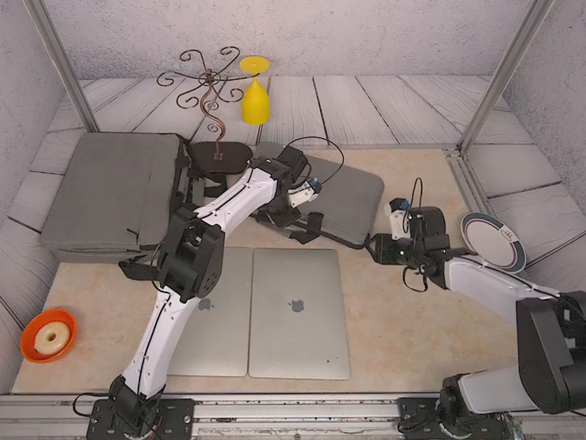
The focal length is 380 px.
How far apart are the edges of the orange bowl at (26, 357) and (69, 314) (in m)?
0.117
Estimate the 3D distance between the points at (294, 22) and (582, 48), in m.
0.627
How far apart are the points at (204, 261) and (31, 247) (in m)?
0.551
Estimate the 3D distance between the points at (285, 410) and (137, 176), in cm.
67.7
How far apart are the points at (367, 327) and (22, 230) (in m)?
0.812
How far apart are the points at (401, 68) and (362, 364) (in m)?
0.760
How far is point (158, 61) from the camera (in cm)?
104.3
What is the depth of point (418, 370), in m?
0.808
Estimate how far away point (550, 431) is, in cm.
73.7
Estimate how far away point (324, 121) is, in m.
1.206
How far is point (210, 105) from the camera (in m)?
1.025
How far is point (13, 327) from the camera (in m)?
0.833
